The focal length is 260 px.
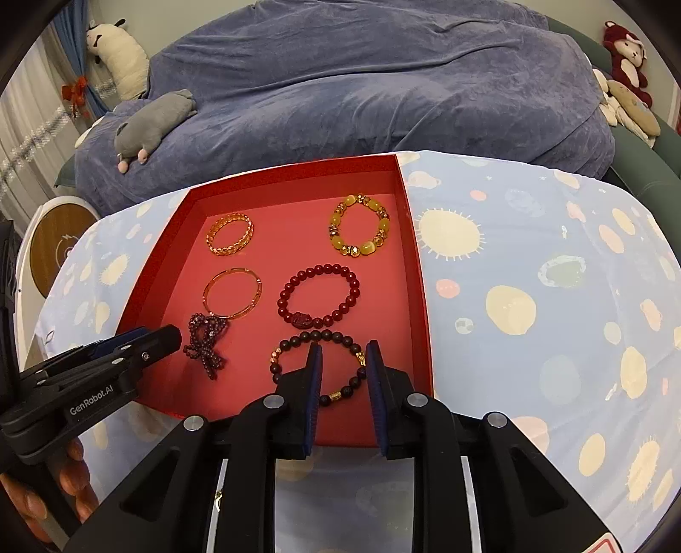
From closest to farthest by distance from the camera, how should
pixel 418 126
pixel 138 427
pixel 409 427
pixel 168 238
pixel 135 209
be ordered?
pixel 409 427
pixel 138 427
pixel 168 238
pixel 135 209
pixel 418 126

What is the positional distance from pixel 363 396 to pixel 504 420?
0.359ft

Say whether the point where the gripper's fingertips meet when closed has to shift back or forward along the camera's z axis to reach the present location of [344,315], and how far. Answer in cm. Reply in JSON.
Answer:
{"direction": "forward", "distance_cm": 6.9}

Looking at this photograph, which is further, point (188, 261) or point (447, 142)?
point (447, 142)

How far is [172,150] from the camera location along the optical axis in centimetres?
69.9

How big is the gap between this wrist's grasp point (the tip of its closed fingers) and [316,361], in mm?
25

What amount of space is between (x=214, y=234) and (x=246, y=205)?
51 millimetres

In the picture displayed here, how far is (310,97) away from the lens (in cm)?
64.9

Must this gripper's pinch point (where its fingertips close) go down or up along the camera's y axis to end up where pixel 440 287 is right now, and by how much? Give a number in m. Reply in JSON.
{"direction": "up", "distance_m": 0.036}

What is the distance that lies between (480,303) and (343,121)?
2.117 feet

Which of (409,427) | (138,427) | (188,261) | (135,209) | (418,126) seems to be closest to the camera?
(409,427)

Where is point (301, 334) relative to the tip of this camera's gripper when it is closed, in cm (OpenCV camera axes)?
(-3.0, -0.2, 5.9)

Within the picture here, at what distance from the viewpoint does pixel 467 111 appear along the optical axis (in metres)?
0.563

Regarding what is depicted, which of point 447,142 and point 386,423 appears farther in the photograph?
point 447,142

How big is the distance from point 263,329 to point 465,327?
0.509 feet

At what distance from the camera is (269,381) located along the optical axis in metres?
0.177

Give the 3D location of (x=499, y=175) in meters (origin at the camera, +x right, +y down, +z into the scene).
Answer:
(0.200, -0.141, 0.272)

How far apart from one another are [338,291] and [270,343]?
0.223 feet

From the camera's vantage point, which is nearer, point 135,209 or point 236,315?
point 236,315

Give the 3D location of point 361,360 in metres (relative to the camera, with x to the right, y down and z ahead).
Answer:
(0.013, 0.050, 0.173)

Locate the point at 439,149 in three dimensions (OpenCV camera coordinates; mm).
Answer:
(279, -393, 652)

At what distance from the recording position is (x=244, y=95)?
0.865m

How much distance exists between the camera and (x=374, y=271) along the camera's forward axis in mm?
216

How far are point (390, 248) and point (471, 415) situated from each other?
0.493ft

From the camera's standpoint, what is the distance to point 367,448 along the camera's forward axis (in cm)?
14.3

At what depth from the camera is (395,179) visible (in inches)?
9.43

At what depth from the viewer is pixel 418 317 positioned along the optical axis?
6.06 inches
